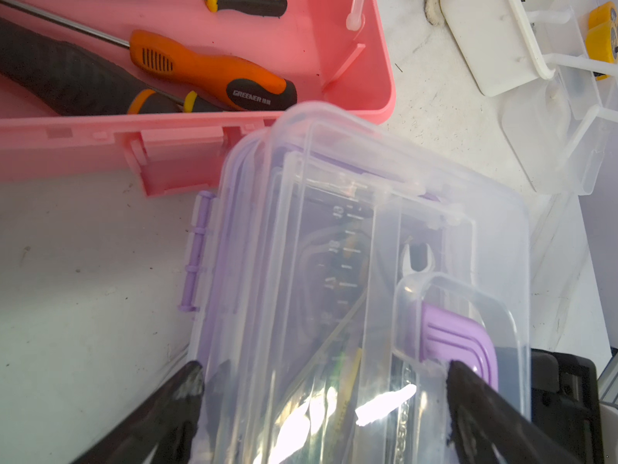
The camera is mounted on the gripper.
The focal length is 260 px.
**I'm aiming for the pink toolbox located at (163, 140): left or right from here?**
Left

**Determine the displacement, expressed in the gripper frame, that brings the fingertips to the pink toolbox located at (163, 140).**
73 millimetres to the left, 69 millimetres up, 56 millimetres forward

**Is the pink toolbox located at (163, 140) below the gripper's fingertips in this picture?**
No

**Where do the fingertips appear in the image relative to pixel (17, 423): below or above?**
Above

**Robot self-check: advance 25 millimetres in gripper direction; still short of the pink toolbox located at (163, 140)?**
Yes

